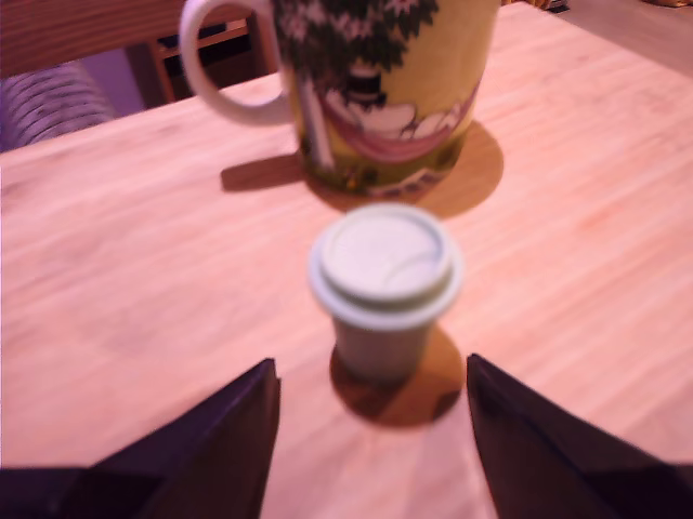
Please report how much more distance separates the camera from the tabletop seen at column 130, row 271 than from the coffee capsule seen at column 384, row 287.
0.062 meters

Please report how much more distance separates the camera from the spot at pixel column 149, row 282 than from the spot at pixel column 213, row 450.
0.075 meters

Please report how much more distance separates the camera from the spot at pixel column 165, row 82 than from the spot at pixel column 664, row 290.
0.879 meters

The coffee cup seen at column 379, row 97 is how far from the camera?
0.154 meters

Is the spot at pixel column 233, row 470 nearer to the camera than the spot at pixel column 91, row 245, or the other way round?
the spot at pixel column 233, row 470

